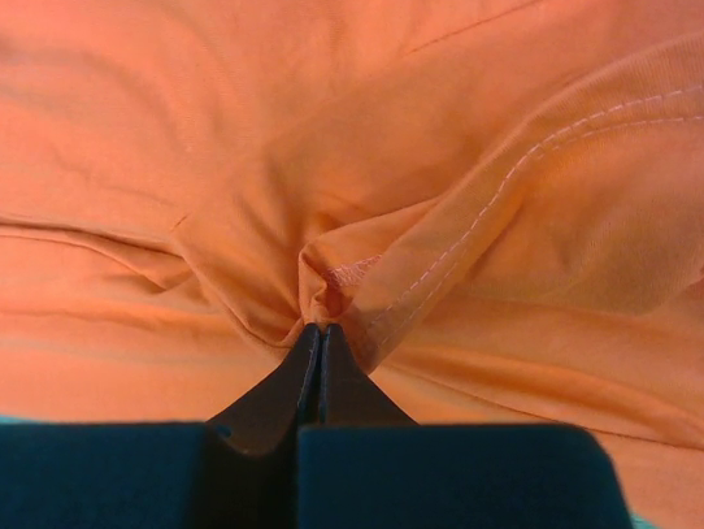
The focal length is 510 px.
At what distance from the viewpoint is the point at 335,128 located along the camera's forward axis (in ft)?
0.488

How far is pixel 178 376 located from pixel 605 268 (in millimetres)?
161

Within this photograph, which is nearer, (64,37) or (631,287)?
(631,287)

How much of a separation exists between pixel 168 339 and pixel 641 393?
0.541ft

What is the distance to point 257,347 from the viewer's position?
0.168 m

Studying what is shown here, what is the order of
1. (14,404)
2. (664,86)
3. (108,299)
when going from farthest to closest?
1. (14,404)
2. (108,299)
3. (664,86)

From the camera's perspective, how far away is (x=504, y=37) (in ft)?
0.430

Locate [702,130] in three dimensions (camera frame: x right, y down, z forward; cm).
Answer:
(8.4, -3.2, 12.3)

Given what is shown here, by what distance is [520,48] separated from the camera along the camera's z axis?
0.131 meters

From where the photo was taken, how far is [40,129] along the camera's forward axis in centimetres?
18.0

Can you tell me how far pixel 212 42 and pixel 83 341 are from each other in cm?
13.5

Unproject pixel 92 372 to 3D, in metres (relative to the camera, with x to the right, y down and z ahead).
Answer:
(-0.113, 0.047, 0.219)

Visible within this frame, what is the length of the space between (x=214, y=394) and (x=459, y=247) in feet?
0.391

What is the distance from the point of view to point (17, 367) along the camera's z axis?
0.762 ft

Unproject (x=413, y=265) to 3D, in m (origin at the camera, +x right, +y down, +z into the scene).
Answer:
(0.018, 0.000, 0.149)

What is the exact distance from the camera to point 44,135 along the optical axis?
18.0 centimetres

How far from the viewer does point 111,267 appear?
0.193 m

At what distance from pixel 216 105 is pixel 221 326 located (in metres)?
0.078

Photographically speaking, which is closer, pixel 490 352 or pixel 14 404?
pixel 490 352

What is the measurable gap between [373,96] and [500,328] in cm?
7.9

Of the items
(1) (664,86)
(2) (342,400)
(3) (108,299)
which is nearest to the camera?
(2) (342,400)

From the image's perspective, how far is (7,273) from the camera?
0.207m

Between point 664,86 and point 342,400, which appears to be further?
point 664,86
